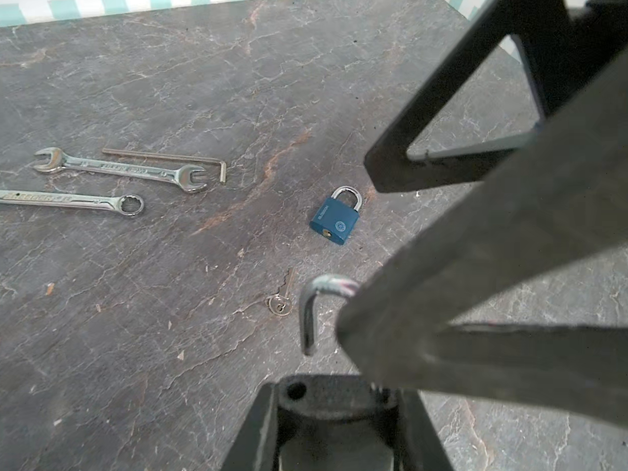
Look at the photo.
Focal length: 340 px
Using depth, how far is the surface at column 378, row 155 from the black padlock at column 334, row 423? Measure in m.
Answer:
The distance is about 0.081 m.
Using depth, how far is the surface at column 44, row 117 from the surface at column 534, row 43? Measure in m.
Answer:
The distance is about 0.422 m.
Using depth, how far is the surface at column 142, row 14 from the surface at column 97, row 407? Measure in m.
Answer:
The distance is about 0.447 m.
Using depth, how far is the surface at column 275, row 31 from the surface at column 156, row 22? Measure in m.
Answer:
The distance is about 0.160 m.
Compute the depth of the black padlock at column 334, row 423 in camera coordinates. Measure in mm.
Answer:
Around 86 mm.
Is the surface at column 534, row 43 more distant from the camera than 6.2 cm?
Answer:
Yes
